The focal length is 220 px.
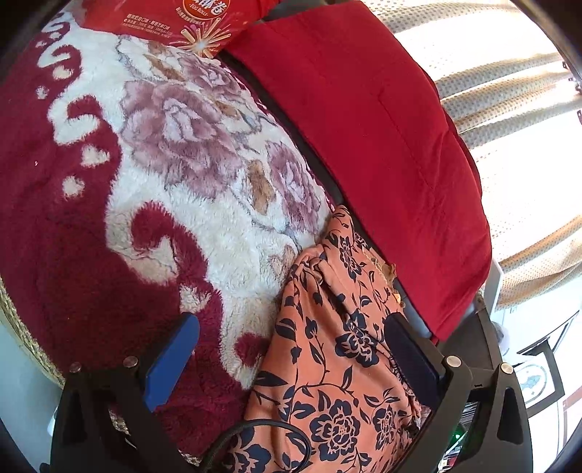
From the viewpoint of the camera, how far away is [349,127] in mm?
444

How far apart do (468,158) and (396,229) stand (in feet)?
1.53

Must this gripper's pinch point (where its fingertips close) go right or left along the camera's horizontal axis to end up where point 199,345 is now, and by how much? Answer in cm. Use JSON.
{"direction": "left", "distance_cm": 5.1}

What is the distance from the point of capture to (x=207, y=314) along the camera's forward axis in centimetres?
12.4

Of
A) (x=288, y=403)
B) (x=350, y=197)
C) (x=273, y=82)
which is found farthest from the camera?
(x=350, y=197)

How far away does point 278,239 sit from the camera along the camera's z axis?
8.50 inches

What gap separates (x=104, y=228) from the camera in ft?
0.27

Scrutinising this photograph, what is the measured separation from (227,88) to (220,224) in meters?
0.24

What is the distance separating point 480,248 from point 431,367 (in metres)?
0.86

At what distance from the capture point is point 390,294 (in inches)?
14.23

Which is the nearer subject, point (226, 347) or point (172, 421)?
point (172, 421)

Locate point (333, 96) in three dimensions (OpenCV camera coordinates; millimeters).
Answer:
(98, -348, 416)

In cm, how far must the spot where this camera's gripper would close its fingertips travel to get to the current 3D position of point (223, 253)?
5.8

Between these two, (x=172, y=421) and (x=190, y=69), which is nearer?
(x=172, y=421)

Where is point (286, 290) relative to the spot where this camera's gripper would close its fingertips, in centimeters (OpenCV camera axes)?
(-0.3, 0.0, 6.1)

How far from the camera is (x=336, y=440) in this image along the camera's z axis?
157 millimetres

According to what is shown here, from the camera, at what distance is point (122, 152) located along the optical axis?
0.10m

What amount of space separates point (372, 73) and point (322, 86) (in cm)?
16.6

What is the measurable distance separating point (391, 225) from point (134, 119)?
21.92 inches

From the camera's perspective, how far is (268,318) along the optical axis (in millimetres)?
171

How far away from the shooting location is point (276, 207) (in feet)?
0.75

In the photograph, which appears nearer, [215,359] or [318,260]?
[215,359]

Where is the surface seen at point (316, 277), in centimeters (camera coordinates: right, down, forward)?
(2.9, 2.9, 24.2)

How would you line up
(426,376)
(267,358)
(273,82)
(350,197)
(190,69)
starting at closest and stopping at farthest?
1. (426,376)
2. (267,358)
3. (190,69)
4. (273,82)
5. (350,197)

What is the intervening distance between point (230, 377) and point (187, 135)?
0.583 feet

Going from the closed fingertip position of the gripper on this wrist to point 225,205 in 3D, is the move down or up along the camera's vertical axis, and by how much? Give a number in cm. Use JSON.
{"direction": "up", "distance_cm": 6.8}

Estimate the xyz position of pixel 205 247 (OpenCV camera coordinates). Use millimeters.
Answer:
(-53, -2, 134)
